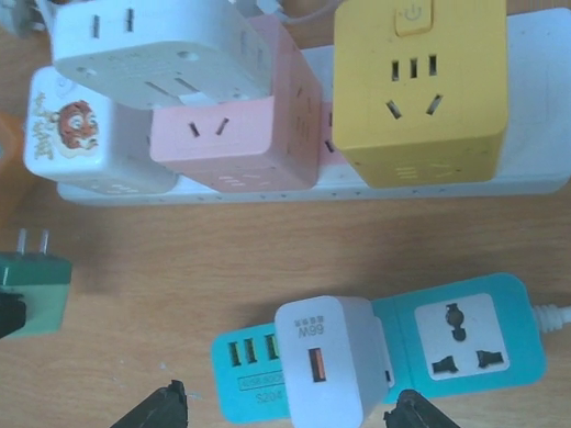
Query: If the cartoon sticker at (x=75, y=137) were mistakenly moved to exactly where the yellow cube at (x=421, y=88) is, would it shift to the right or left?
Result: right
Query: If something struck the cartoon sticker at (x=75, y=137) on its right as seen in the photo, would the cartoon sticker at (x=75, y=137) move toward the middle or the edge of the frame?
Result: the edge
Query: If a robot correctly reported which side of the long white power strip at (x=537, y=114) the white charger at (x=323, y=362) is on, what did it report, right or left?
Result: left
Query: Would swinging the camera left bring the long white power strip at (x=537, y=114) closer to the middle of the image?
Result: no
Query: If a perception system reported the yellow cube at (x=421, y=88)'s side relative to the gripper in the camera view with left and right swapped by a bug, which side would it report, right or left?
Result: left
